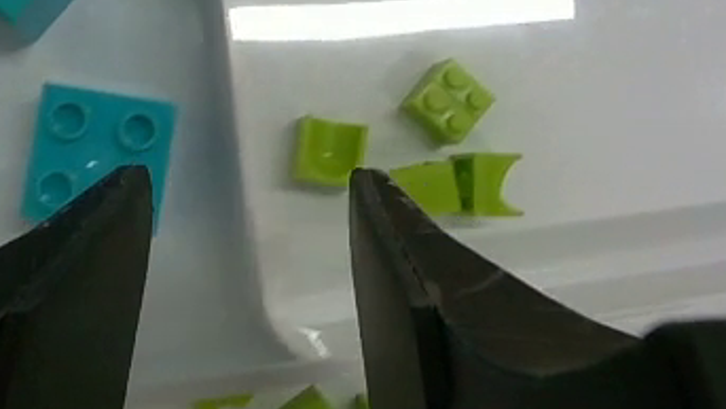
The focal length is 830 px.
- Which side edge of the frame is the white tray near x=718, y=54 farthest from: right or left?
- left
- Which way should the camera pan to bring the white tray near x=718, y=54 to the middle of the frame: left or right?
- right
